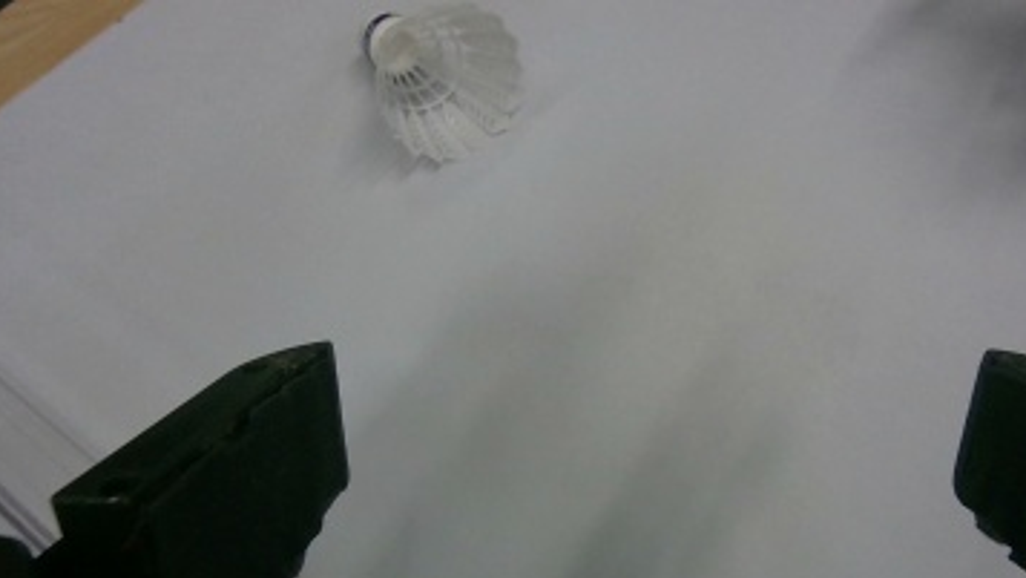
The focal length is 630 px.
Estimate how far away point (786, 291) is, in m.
0.245
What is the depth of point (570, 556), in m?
0.206
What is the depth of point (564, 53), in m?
0.297
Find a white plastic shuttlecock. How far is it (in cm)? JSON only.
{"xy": [441, 50], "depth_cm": 28.5}
